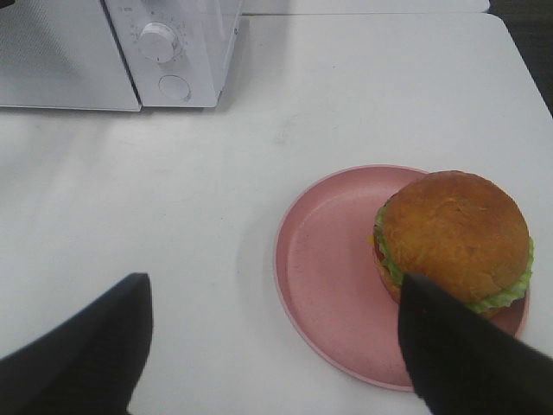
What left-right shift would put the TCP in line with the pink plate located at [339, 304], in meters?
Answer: 0.058 meters right
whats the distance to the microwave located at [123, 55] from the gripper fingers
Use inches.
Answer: 17.3 inches
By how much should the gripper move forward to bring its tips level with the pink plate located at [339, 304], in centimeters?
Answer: 20.9 centimeters
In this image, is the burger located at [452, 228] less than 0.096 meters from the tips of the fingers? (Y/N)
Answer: N
